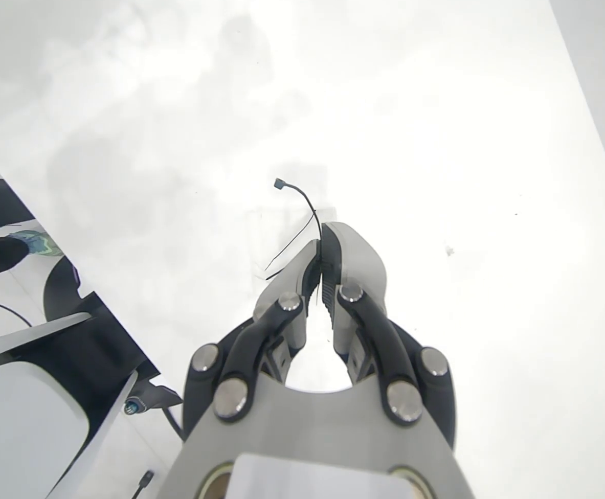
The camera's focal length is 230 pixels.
what depth is the spot at (242, 235) at
(in millimetres) Use a full sentence. -> The spot at (242, 235) appears at a camera distance of 280 millimeters.
Does the camera see the spot at (406, 366) at a greater distance than the spot at (240, 301)? -> No.
Say how much deeper the spot at (548, 309) sits than the spot at (416, 368). (in millimetres) Use a full sentence. -> From the viewpoint, the spot at (548, 309) is farther than the spot at (416, 368) by approximately 189 millimeters.
Find the real distance, not the image one, between the spot at (416, 368) and the spot at (231, 185). (in millimetres) Use a full sentence. -> The direct distance between the spot at (416, 368) and the spot at (231, 185) works out to 255 millimeters.
What's the distance between the spot at (285, 460) and the spot at (240, 301), in millimetres? Use a full sentence. -> The segment joining the spot at (285, 460) and the spot at (240, 301) has a length of 264 millimeters.
the depth at the spot at (231, 185), in millimetres? Use a full sentence. -> The spot at (231, 185) lies at roughly 266 millimeters from the camera.
Range to the spot at (285, 460), in millimetres? Use a full sentence. -> The z-distance from the camera to the spot at (285, 460) is 49 millimeters.
